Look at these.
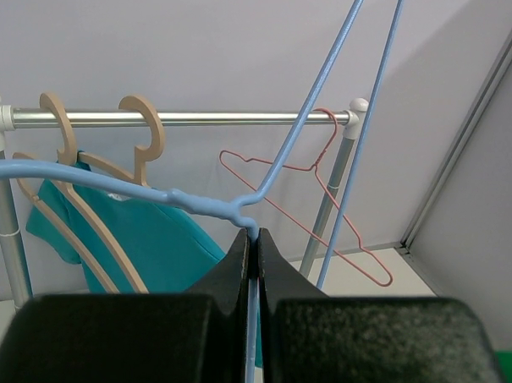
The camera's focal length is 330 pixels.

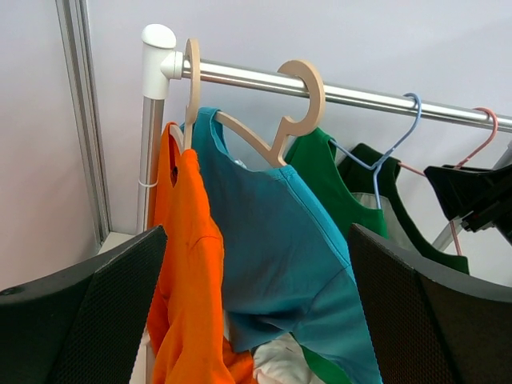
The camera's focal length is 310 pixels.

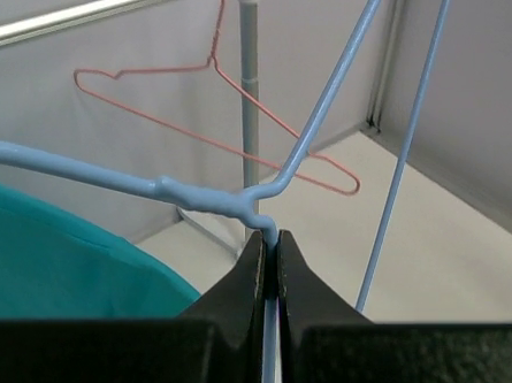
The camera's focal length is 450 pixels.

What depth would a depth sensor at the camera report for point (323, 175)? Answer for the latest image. 1000 mm
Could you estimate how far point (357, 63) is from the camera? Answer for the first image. 684 mm
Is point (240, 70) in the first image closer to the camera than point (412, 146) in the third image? yes
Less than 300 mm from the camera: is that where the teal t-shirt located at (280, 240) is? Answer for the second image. no
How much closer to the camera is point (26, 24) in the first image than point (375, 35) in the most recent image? 520 mm
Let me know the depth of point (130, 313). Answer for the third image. 387 mm
